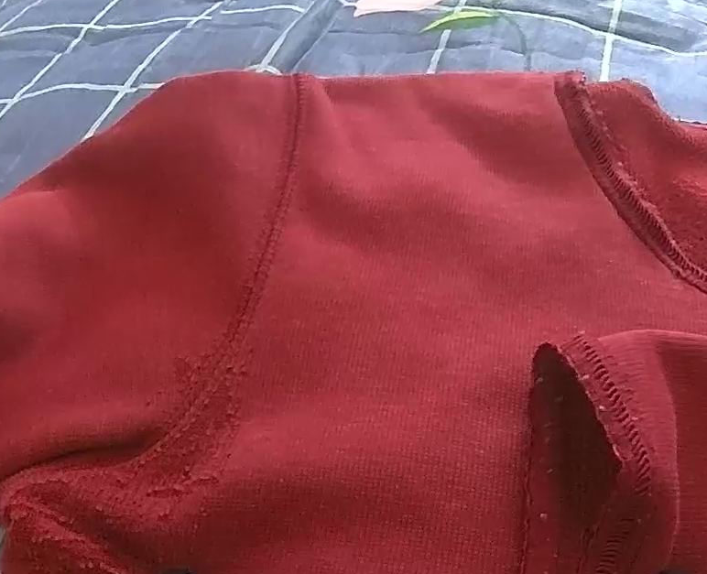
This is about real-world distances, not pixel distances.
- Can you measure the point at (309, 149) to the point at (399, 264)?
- 0.054 m
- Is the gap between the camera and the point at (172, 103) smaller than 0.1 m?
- nope
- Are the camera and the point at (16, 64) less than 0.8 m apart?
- yep
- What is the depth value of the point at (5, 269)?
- The point at (5, 269) sits about 0.191 m away.
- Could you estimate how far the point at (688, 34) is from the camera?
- Maybe 0.281 m.
